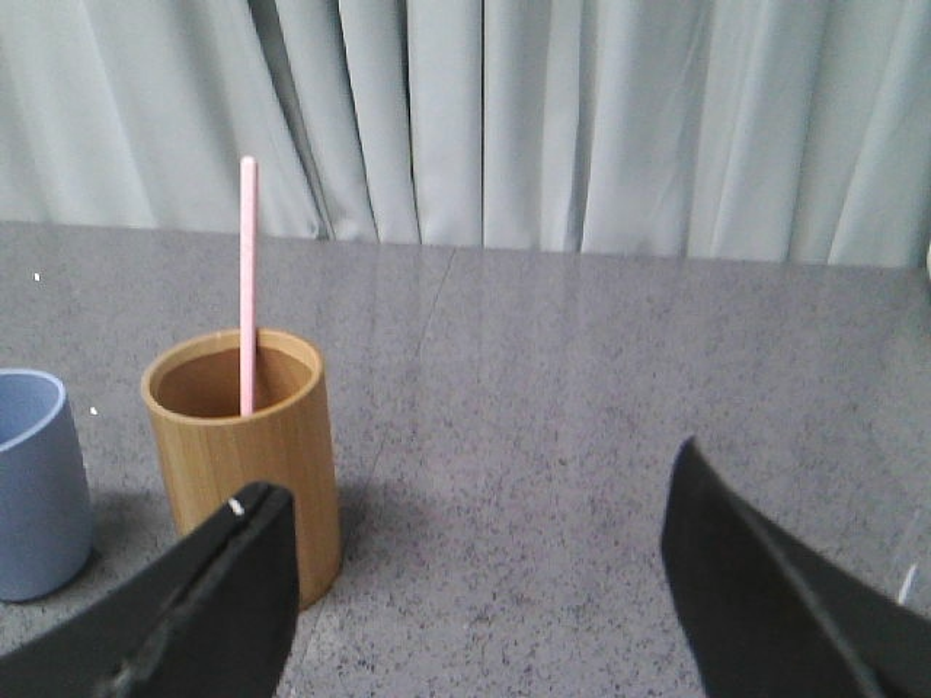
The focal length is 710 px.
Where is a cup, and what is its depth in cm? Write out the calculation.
Location: (214, 450)
Opposite edges: (163, 478), (332, 461)
Apparent span = sqrt((332 - 163)^2 + (478 - 461)^2) = 170 px
Physical span: about 7.7 cm
Depth = focal length * physical span / apparent span = 710 * 7.7 / 170 = 32.2 cm
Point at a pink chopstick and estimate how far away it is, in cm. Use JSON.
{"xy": [248, 167], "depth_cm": 36.6}
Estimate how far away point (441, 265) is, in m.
0.758
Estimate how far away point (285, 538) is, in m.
0.110
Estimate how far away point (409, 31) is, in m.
0.710
